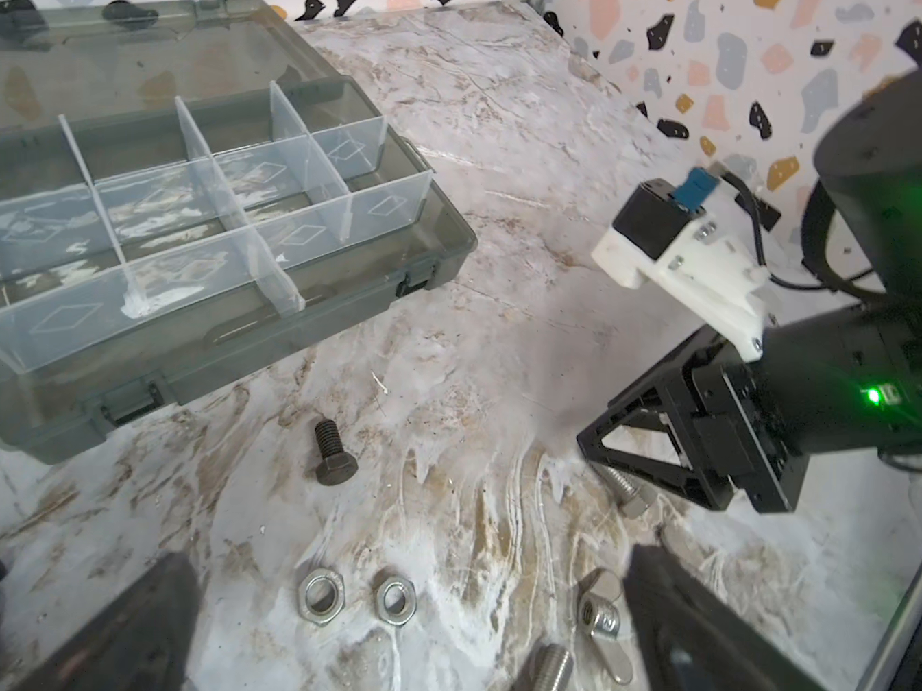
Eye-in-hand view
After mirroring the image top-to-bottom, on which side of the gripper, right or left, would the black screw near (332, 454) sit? left
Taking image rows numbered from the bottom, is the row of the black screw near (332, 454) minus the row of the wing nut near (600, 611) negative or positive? positive
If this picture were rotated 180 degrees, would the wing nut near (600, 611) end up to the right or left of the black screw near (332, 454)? left
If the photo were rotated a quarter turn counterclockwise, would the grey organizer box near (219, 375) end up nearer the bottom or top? bottom
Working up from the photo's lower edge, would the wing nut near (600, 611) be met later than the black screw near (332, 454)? no
